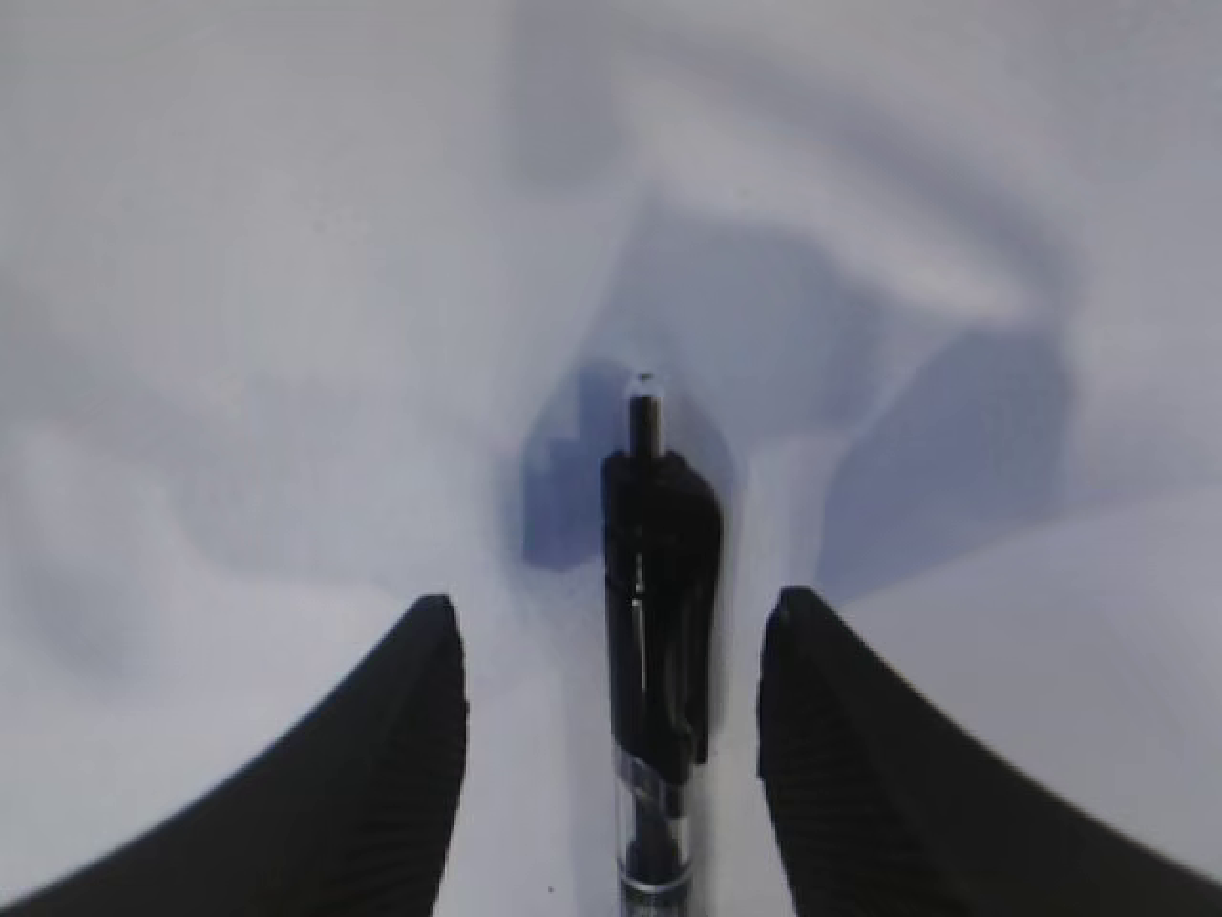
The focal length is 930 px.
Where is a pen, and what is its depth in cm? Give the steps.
Pixel: (659, 507)
Edges: (607, 647), (708, 644)
Span in pixels = sqrt((708 - 607)^2 + (647 - 644)^2) = 101 px
Physical span ≈ 1.4 cm
Distance from the camera = focal length * physical span / span in pixels = 930 * 1.4 / 101 = 12.9 cm
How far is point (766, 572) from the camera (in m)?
0.131
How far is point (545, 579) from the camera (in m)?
0.136
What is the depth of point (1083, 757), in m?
0.136
